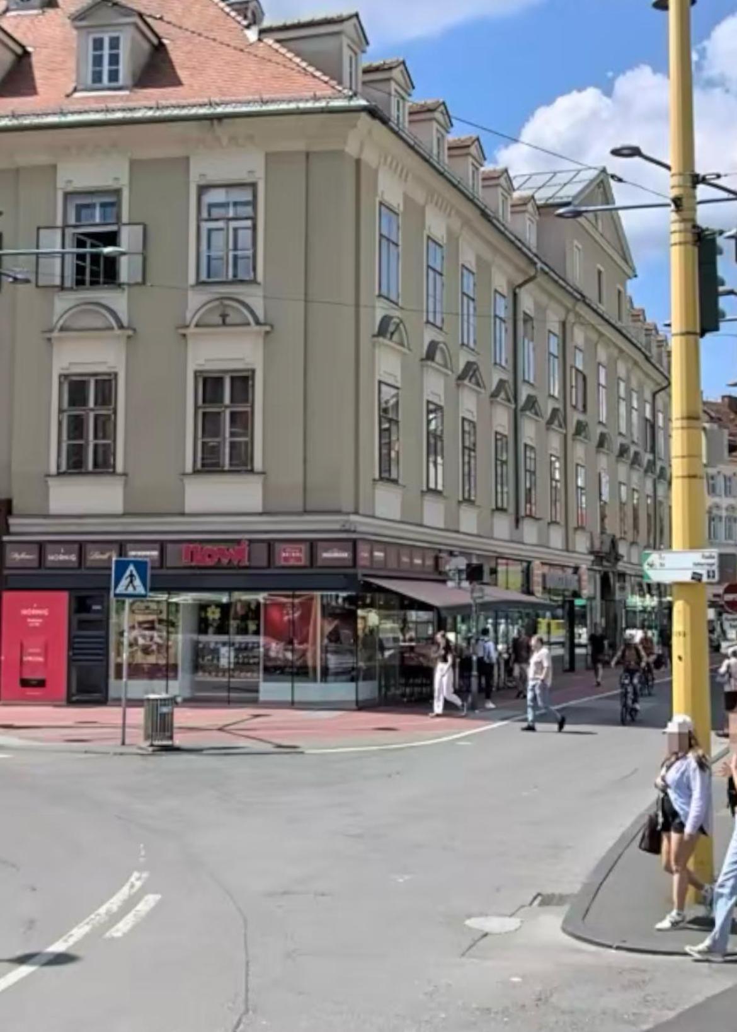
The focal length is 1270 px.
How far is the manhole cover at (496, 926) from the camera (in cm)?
871.9
